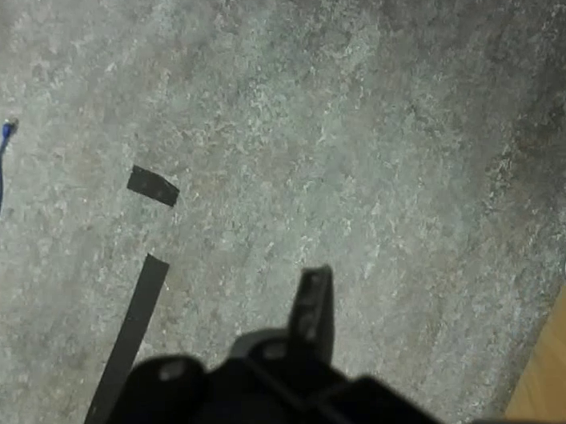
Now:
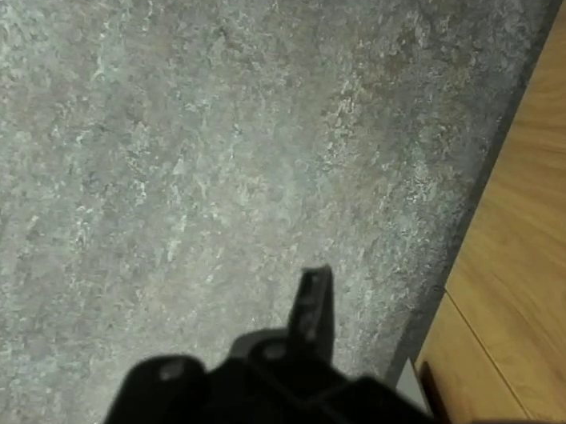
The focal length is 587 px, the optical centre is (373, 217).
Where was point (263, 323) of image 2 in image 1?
[433, 330]
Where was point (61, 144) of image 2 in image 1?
[292, 190]
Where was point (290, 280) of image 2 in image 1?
[454, 297]
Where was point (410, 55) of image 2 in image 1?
[558, 125]
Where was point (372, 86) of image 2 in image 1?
[527, 149]
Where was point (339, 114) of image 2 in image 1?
[500, 170]
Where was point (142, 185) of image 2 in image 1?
[348, 221]
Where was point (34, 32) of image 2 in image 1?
[278, 110]
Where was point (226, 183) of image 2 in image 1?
[410, 222]
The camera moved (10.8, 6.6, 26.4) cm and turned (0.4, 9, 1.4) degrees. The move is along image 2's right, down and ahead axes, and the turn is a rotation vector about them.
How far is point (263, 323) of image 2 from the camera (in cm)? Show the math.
Same point in image 1: (433, 330)
Lens distortion: small
With the camera's turn undone = (433, 330) rotated by (-0.4, -9, -1.4) degrees = (343, 333)
Parallax in x = 343 − 263 = 80 px
Pixels from centre = 343 − 373 = -30 px
Depth = (focal length × move right − pixels from centre × move ahead) ÷ parallax = (587 × 10.8 − (-30) × 26.4) ÷ 80 = (6339.6 − (-792)) ÷ 80 = 7131.6 ÷ 80 = 89.1 cm
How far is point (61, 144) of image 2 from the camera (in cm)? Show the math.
Same point in image 1: (292, 190)
Lens distortion: small
With the camera's turn undone = (292, 190) rotated by (-0.4, -9, -1.4) degrees = (195, 196)
Parallax in x = 195 − 61 = 134 px
Pixels from centre = 195 − 373 = -178 px
Depth = (focal length × move right − pixels from centre × move ahead) ÷ parallax = (587 × 10.8 − (-178) × 26.4) ÷ 134 = (6339.6 − (-4699.2)) ÷ 134 = 11038.8 ÷ 134 = 82.4 cm
